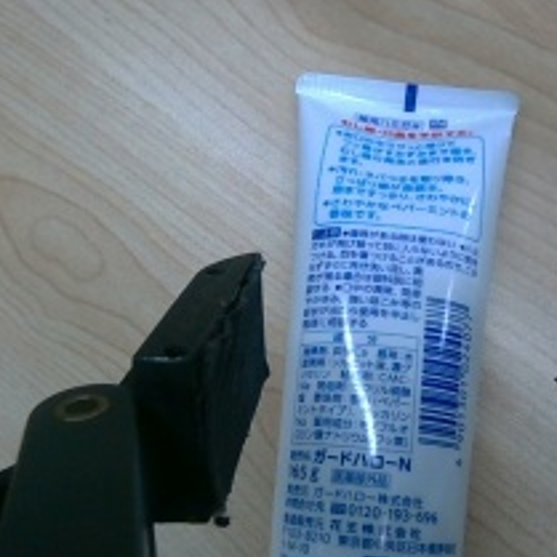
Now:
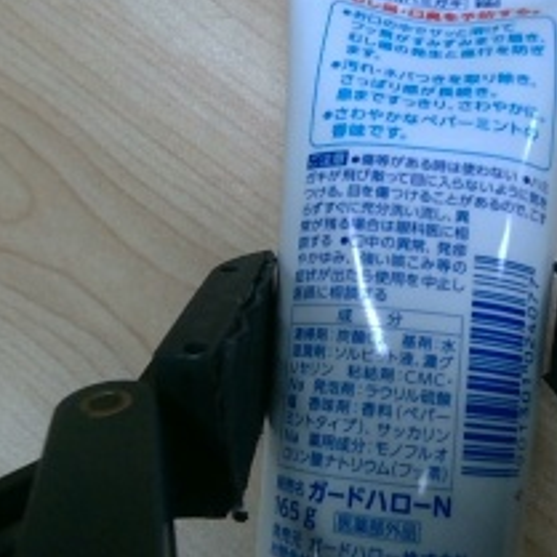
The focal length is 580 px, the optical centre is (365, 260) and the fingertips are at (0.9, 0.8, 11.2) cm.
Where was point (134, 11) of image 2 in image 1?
[184, 128]
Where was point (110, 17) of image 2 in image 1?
[166, 131]
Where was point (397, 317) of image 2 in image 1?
[373, 338]
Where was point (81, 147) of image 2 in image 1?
[141, 225]
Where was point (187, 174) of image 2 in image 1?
[220, 244]
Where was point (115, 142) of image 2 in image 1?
[167, 221]
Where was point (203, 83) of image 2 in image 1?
[234, 179]
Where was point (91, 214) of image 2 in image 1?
[147, 274]
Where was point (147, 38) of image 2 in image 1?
[193, 147]
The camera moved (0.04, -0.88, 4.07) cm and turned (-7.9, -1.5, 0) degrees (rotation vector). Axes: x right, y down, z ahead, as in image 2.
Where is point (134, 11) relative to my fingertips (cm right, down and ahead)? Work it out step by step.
Match in image 1: (184, 128)
Lens distortion: small
Without the rotation = (184, 128) rotated by (7.9, 1.5, 0) degrees = (193, 42)
Disparity in x = 193 - 134 = 59 px
Pixels from centre = 193 - 365 = -172 px
Depth = (focal length * move right - pixels from centre * move ahead) / disparity = (580 * 0.04 - (-172) * 4.07) / 59 = (23.2 - (-700.04)) / 59 = 723.24 / 59 = 12.3 cm
Right of the camera = (x - centre x) * depth / focal length = (134 - 365) * 12.3 / 580 = -4.9 cm
Down from the camera = (y - centre y) * depth / focal length = (11 - 260) * 12.3 / 580 = -5.3 cm
From the fingertips = (right, down, depth) - fingertips = (-4.9, -5.3, 12.3) - (0.9, 0.8, 11.2) = (-5.8, -6.1, 1.1) cm
Between the fingers? no
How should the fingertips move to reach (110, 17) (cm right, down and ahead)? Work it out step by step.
Match in image 1: (166, 131)
Lens distortion: small
Without the rotation = (166, 131) rotated by (7.9, 1.5, 0) degrees = (175, 45)
Disparity in x = 175 - 110 = 65 px
Pixels from centre = 175 - 365 = -190 px
Depth = (focal length * move right - pixels from centre * move ahead) / disparity = (580 * 0.04 - (-190) * 4.07) / 65 = (23.2 - (-773.3)) / 65 = 796.5 / 65 = 12.3 cm
Right of the camera = (x - centre x) * depth / focal length = (110 - 365) * 12.3 / 580 = -5.4 cm
Down from the camera = (y - centre y) * depth / focal length = (17 - 260) * 12.3 / 580 = -5.2 cm
From the fingertips = (right, down, depth) - fingertips = (-5.4, -5.2, 12.3) - (0.9, 0.8, 11.2) = (-6.3, -6.0, 1.1) cm
Between the fingers? no
